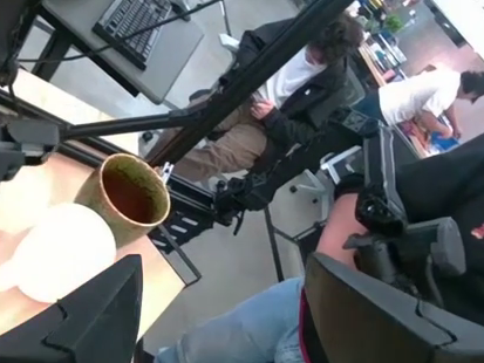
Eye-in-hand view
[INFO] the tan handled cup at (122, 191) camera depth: 20 inches.
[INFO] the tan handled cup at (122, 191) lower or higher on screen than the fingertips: Higher.
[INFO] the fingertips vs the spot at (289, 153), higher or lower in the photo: Lower.
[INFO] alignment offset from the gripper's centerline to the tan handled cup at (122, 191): Left: 4 inches / down: 4 inches.
